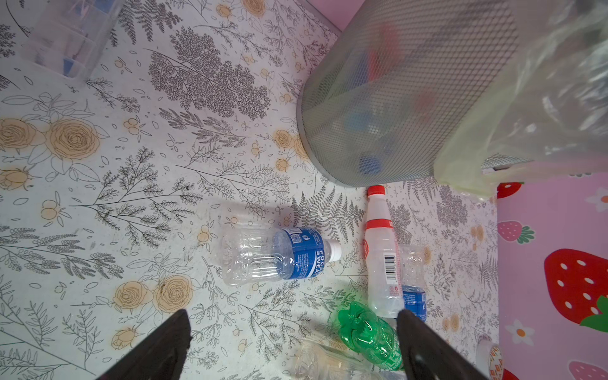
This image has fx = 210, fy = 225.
If a loop walks image rows from top to bottom, which of the green bottle at 368,335 or the blue-labelled bottle at 286,255 does it hit last?
the green bottle
If grasping right here misses the green bottle at 368,335, should the retry be further to the right or left in the camera view?
right
In standard image coordinates, where y grows downward, which of the blue-labelled bottle at 286,255 or the green bottle at 368,335 has the larger y value?
the green bottle
